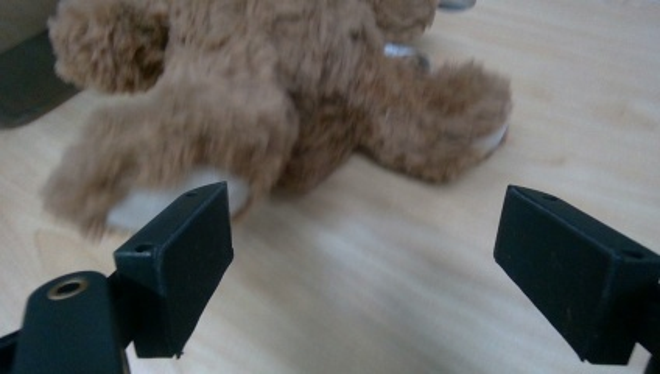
Q1. Could you estimate how far pixel [186, 61] is from the camera? Use a full sentence.
A1. From where the picture was taken, pixel [186, 61] is about 15.9 cm away.

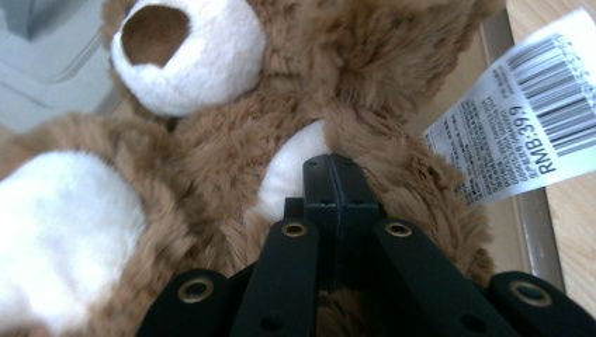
Q2. Could you estimate how far pixel [345, 232] is from the camera? Use a full sentence.
A2. From where the picture was taken, pixel [345, 232] is about 7.7 cm away.

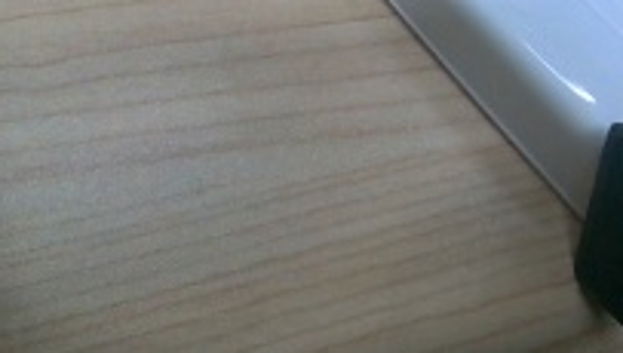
Q3. Could you estimate how far pixel [517, 47] is from the camera? Use a full sentence.
A3. From where the picture was taken, pixel [517, 47] is about 11.4 cm away.

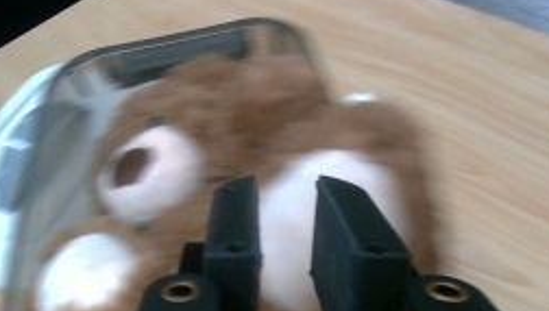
Q4. Could you estimate how far pixel [499, 179] is from the camera? Use a full sentence.
A4. From where the picture was taken, pixel [499, 179] is about 36.9 cm away.

